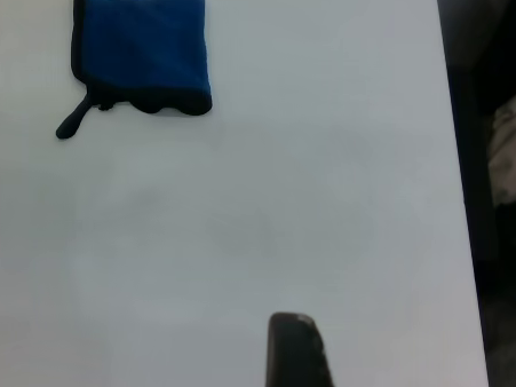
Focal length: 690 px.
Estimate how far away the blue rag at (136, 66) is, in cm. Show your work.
Actual size ≈ 11.0 cm
Edges: (73, 64), (206, 69)
Size in pixels = √((206 − 73)² + (69 − 64)²) = 133 px
Distance from the camera = focal length × actual size / size in pixels = 690 × 11.0 / 133 = 57.1 cm
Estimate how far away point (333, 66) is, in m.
0.584
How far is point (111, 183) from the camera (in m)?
0.528
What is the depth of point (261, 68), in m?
0.581
